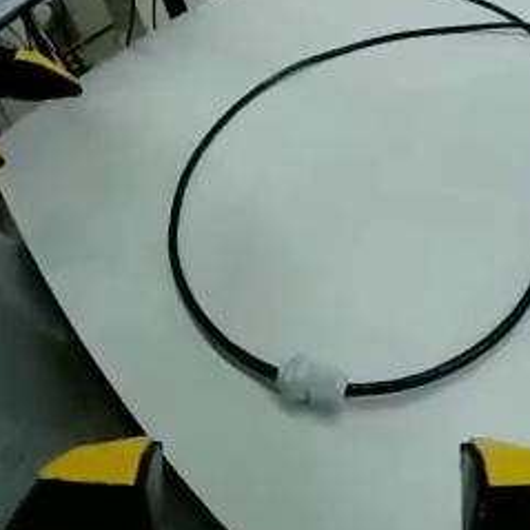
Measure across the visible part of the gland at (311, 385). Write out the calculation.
Physical size: about 3.3 cm
Endpoints: (277, 373), (344, 397)
Size in the image = sqrt((344 - 277)^2 + (397 - 373)^2) = 71 px
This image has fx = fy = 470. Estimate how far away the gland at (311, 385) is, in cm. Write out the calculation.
Distance from the camera = focal length * physical size / size in the image = 470 * 3.3 / 71 = 21.8 cm
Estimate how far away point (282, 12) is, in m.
0.52
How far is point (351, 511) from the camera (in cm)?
18.2
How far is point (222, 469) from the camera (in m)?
0.20
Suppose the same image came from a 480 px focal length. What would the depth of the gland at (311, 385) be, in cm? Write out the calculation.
Distance from the camera = focal length * physical size / size in the image = 480 * 3.3 / 71 = 22.3 cm
